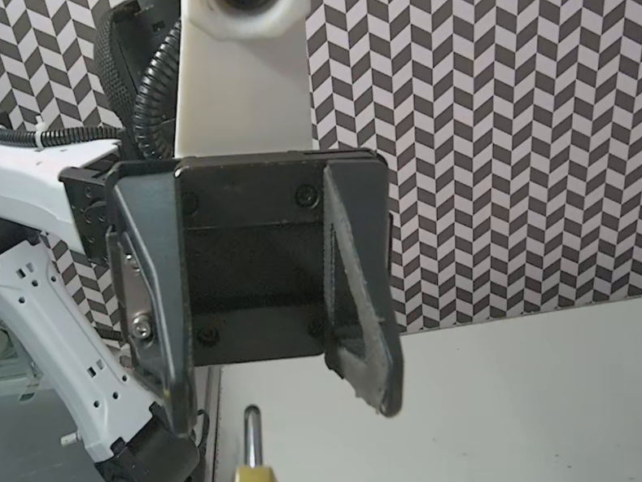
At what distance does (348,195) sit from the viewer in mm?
161

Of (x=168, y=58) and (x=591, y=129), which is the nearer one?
(x=168, y=58)

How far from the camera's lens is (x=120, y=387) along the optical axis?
18.90 inches

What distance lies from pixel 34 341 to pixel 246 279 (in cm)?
35.1

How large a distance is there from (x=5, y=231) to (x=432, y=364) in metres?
0.534

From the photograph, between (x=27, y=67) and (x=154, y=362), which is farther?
(x=27, y=67)

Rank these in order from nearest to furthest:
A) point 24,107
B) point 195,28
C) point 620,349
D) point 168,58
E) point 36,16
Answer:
point 195,28 < point 168,58 < point 36,16 < point 24,107 < point 620,349

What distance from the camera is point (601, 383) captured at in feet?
2.254

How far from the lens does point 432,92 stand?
72.1 centimetres

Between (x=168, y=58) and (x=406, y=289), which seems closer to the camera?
(x=168, y=58)

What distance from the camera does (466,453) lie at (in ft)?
2.032

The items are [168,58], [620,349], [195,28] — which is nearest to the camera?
[195,28]

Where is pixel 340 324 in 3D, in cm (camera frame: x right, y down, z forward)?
(0.5, 2.5, 17.5)

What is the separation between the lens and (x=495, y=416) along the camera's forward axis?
65.9 centimetres

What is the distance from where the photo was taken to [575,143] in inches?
30.59

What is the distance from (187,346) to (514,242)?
77.2cm

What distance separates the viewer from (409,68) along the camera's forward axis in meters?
0.704

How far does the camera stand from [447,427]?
0.649m

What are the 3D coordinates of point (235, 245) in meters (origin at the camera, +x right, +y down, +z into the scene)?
(-0.030, 0.002, 0.190)

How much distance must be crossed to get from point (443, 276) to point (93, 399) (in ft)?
1.789

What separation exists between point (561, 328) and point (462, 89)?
321 millimetres

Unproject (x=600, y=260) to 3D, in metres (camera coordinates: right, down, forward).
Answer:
(0.397, 0.025, 0.862)

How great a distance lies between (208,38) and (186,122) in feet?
0.087
